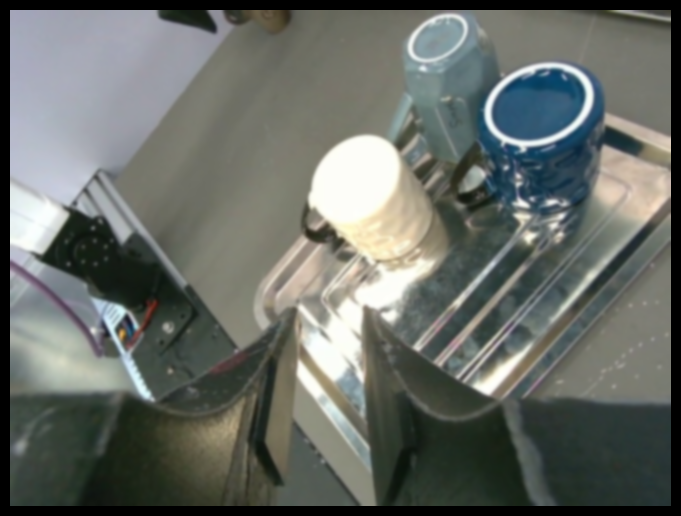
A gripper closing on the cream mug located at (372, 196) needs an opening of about 4.5 inches.
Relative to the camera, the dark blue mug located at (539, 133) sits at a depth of 10.8 inches.
